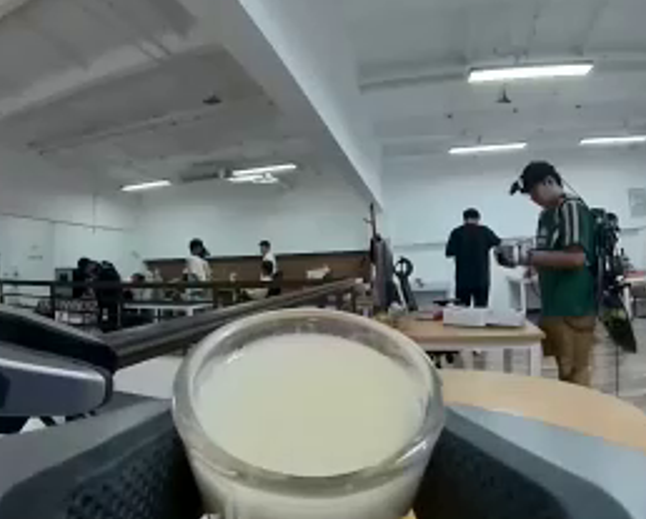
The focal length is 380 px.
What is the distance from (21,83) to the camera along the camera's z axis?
13.482ft

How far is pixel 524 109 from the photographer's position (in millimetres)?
5385

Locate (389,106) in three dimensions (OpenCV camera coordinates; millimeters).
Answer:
(1017, -2316, 5409)

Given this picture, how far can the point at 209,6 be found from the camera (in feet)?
4.310

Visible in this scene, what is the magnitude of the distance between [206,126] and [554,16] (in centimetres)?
500.4

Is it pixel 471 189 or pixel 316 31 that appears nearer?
pixel 316 31

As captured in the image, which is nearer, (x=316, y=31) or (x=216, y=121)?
(x=316, y=31)

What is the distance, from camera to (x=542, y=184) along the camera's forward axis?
77.29 inches

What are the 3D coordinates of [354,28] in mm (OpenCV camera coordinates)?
(342, -2465, 3613)

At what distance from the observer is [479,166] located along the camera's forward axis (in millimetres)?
6388

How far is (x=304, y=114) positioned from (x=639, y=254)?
6.664 m

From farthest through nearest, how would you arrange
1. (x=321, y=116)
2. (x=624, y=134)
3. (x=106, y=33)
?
(x=624, y=134) → (x=106, y=33) → (x=321, y=116)

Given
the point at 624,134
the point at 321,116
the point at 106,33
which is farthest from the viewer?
the point at 624,134

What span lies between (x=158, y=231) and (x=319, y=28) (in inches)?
195.83

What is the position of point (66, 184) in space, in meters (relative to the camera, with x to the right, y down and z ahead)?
(-5.038, -1.394, 6.467)

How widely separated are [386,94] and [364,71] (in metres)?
0.634

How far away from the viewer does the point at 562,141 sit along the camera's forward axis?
5799 millimetres

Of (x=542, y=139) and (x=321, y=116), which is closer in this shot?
(x=321, y=116)

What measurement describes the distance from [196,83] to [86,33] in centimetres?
149.8

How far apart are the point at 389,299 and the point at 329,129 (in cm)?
160.1

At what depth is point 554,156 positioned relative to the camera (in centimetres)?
601.3

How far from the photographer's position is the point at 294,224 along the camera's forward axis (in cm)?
657.1

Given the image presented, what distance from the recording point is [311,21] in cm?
238.9
